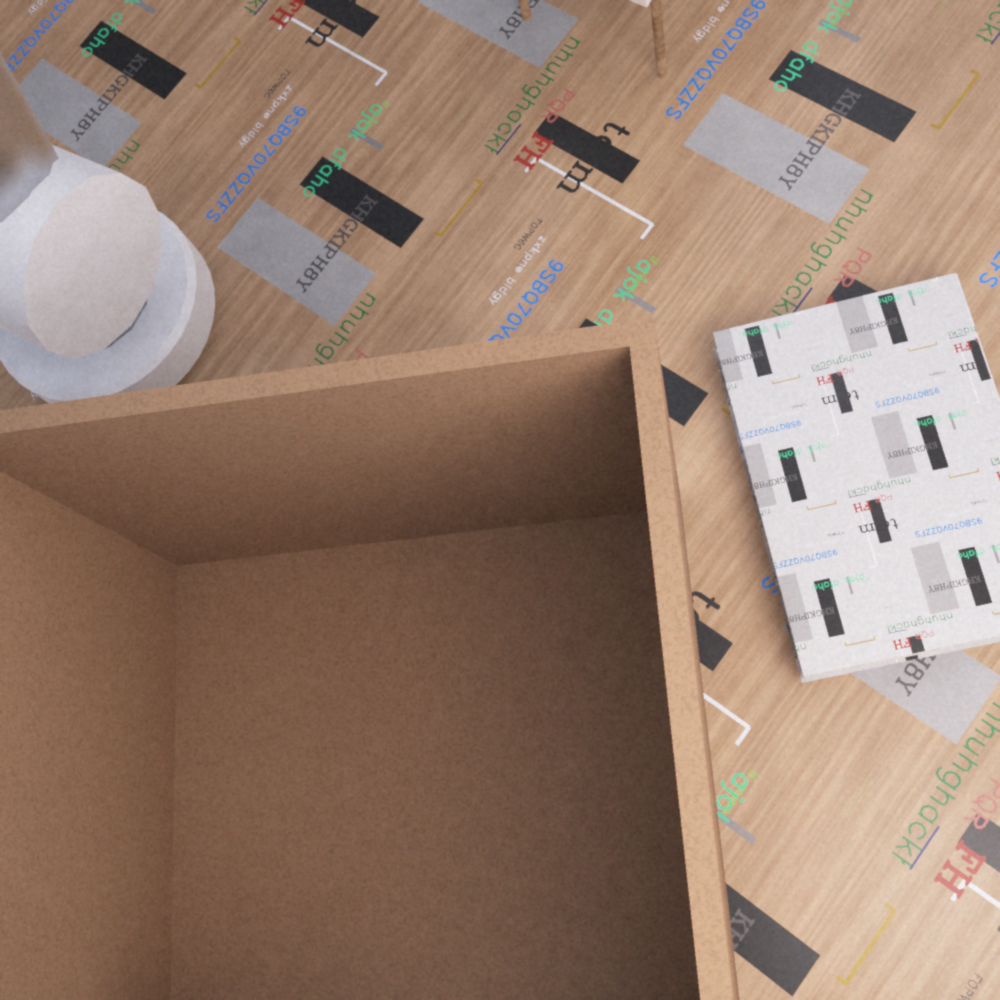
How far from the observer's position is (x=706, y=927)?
380mm

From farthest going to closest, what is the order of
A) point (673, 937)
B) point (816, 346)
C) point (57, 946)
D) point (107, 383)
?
point (107, 383), point (816, 346), point (673, 937), point (57, 946)

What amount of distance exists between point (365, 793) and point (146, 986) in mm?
142

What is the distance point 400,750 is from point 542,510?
148 mm

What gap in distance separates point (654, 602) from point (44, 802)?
0.312 metres

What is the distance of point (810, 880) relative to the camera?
582mm

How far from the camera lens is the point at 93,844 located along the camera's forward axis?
563 millimetres

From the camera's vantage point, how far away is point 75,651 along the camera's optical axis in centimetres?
56.8

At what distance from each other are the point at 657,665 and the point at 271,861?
0.749 feet

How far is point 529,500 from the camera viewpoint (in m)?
0.615

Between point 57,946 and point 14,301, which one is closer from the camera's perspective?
point 57,946

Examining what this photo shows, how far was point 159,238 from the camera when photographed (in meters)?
0.666

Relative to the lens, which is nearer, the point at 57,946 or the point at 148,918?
the point at 57,946

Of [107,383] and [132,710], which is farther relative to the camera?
[107,383]

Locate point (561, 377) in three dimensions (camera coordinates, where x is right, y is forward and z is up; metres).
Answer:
(0.024, 0.466, 0.048)

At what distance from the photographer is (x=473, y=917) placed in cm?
60.4

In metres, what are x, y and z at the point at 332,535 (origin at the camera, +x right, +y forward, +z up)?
(-0.091, 0.652, -0.019)

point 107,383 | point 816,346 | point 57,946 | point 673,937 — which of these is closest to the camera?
point 57,946

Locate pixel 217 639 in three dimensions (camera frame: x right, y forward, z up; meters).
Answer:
(-0.159, 0.672, -0.079)

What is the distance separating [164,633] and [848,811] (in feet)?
1.227

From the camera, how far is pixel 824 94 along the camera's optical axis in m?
0.703

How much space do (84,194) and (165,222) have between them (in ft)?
0.405

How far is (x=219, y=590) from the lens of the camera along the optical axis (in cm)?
68.1
